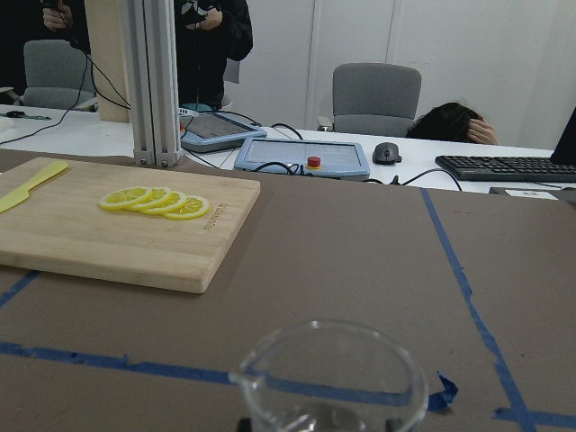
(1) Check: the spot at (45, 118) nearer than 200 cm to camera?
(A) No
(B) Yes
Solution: B
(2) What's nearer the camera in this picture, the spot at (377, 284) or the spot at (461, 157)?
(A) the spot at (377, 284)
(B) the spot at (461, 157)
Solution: A
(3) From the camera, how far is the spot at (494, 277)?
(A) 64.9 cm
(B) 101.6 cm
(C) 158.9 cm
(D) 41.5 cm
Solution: D
